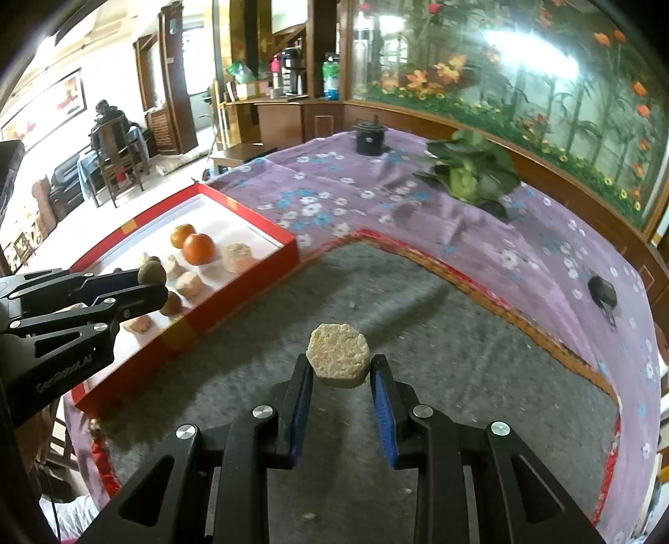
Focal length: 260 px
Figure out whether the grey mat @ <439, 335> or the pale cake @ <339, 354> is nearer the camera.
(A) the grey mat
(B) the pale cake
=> (B)
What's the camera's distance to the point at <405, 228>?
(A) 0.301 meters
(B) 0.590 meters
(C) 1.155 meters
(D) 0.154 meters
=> (A)
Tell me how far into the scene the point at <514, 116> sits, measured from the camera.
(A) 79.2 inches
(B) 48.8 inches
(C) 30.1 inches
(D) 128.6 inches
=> (C)
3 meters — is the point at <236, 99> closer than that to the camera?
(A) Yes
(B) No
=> (A)
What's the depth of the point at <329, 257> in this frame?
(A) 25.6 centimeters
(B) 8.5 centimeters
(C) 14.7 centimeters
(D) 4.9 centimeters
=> (A)
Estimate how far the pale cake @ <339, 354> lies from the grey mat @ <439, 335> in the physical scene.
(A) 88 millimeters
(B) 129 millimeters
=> (B)
